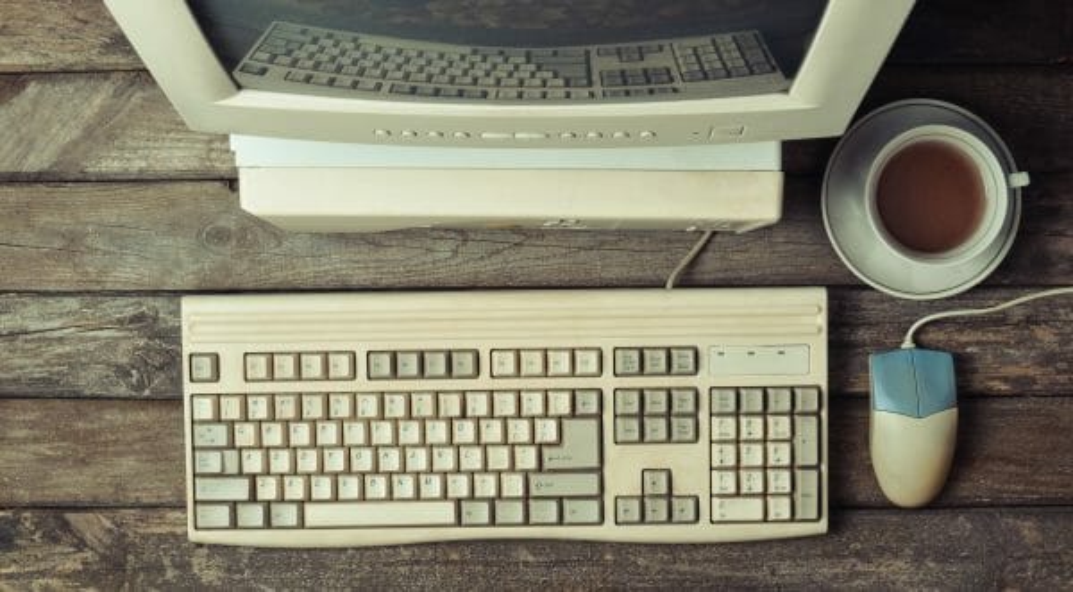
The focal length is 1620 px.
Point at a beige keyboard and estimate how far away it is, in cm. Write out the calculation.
Pixel: (505, 417)
Opposite edges: (188, 417), (821, 412)
Apparent size = sqrt((821 - 188)^2 + (417 - 412)^2) = 633 px
Actual size: about 44.6 cm
Distance from the camera = focal length * actual size / apparent size = 1620 * 44.6 / 633 = 114.1 cm
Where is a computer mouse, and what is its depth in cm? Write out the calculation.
Pixel: (912, 422)
Opposite edges: (911, 507), (912, 347)
Apparent size = sqrt((912 - 911)^2 + (507 - 347)^2) = 160 px
Actual size: about 11.4 cm
Distance from the camera = focal length * actual size / apparent size = 1620 * 11.4 / 160 = 115.4 cm
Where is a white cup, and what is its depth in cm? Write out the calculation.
Pixel: (988, 181)
Opposite edges: (866, 181), (1011, 201)
Apparent size = sqrt((1011 - 866)^2 + (201 - 181)^2) = 146 px
Actual size: about 10.2 cm
Distance from the camera = focal length * actual size / apparent size = 1620 * 10.2 / 146 = 113.2 cm
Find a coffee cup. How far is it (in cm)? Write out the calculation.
Pixel: (939, 195)
Opposite edges: (866, 194), (1025, 185)
Apparent size = sqrt((1025 - 866)^2 + (194 - 185)^2) = 159 px
Actual size: about 11.3 cm
Distance from the camera = focal length * actual size / apparent size = 1620 * 11.3 / 159 = 115.1 cm
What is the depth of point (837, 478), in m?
1.199
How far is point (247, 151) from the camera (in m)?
1.033
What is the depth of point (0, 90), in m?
1.182
